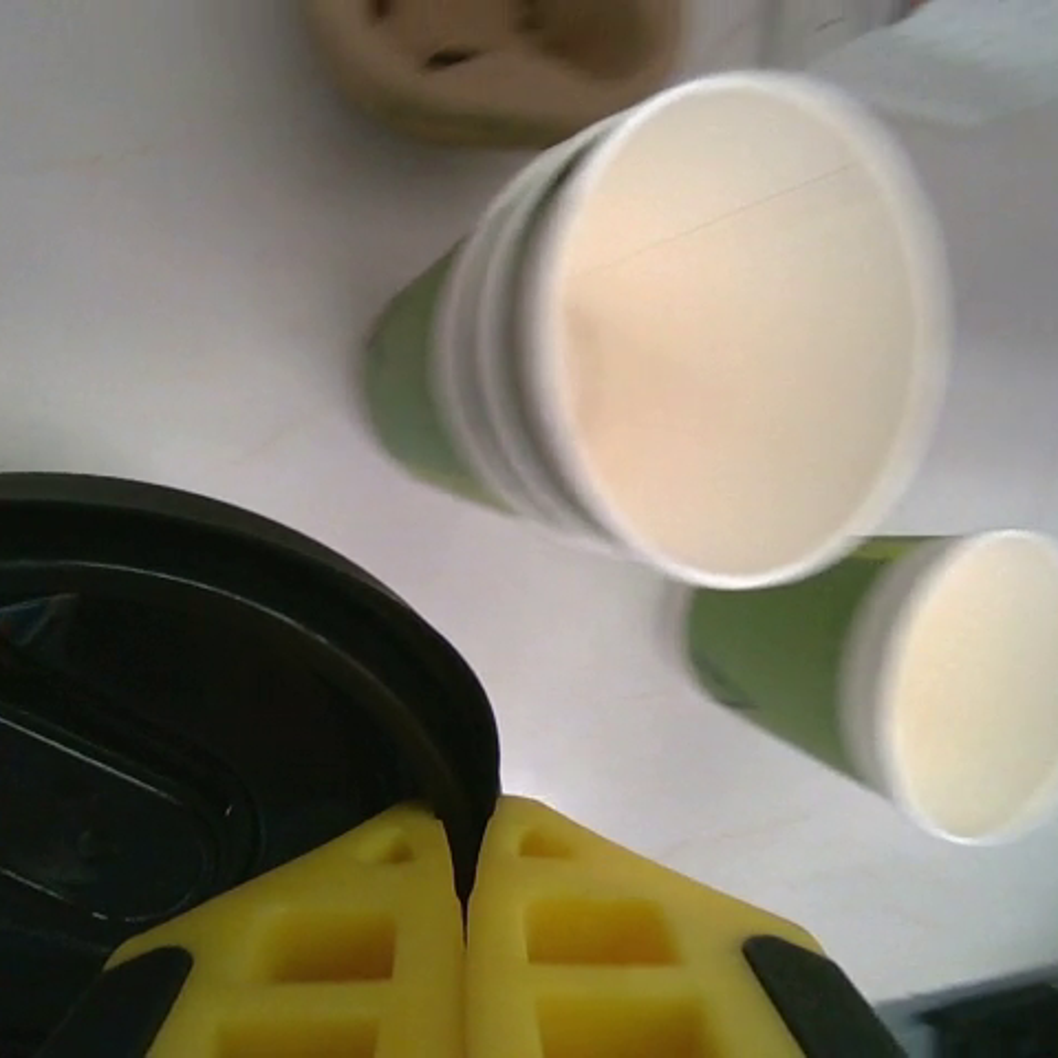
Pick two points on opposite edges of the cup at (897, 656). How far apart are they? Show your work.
Actual size: about 7.5 cm
Edge pixels: (891, 538), (907, 815)
Size in pixels = sqrt((907 - 891)^2 + (815 - 538)^2) = 277 px
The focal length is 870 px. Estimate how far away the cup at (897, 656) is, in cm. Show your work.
Depth = focal length * actual size / size in pixels = 870 * 7.5 / 277 = 23.6 cm
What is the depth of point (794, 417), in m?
0.19
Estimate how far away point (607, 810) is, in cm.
31.9
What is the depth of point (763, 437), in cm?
19.4
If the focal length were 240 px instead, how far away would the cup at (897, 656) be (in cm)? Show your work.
Depth = focal length * actual size / size in pixels = 240 * 7.5 / 277 = 6.5 cm
